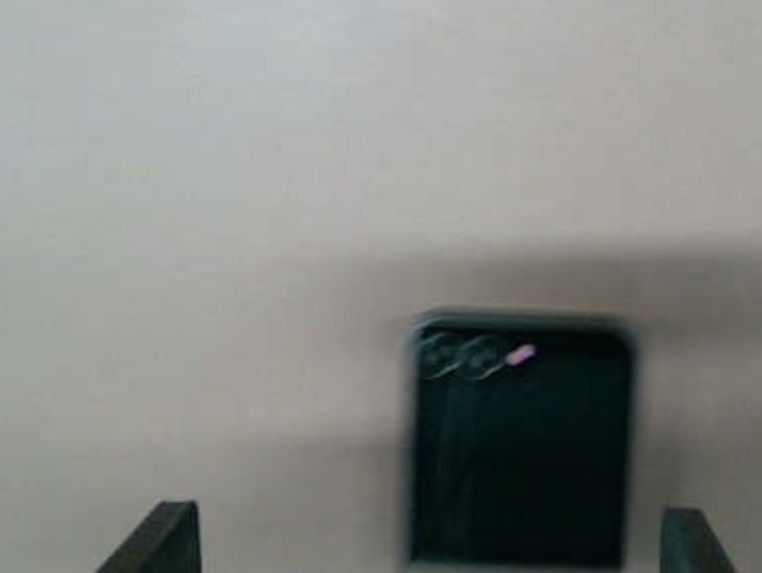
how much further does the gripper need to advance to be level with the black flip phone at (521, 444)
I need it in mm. 90mm
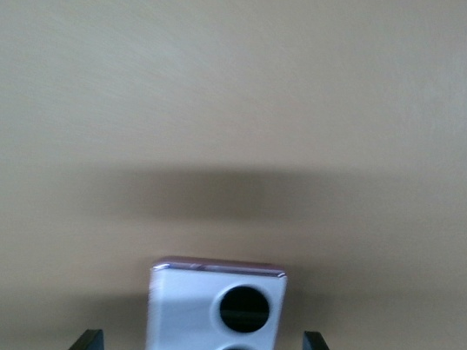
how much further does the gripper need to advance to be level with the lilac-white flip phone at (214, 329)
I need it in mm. 30mm
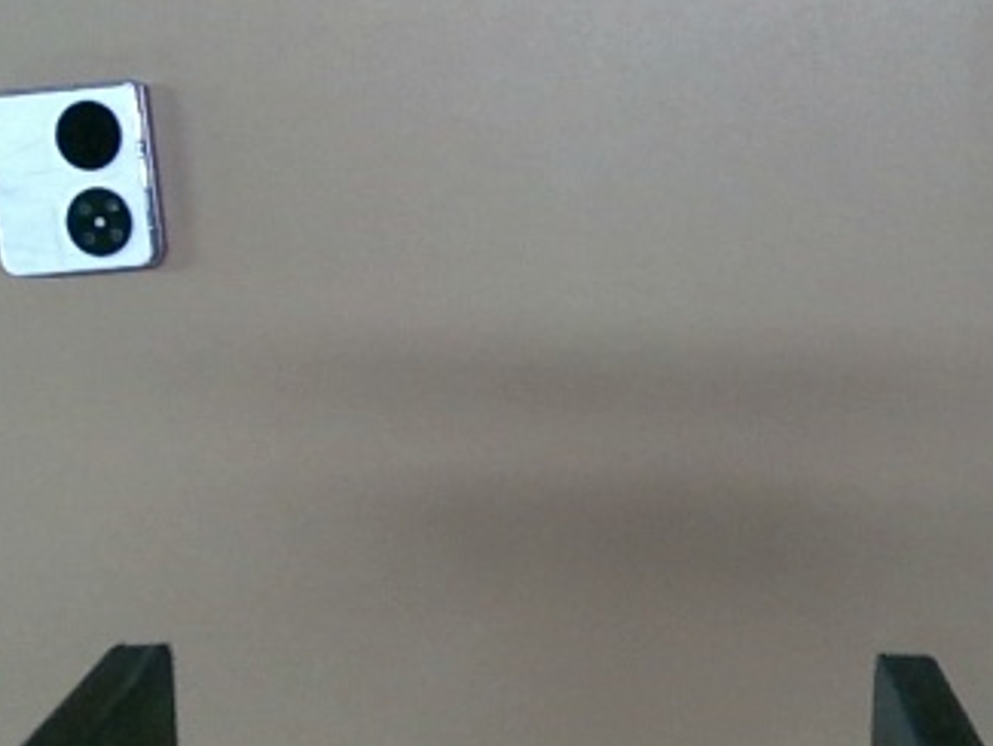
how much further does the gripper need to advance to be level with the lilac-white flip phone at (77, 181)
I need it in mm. 382mm
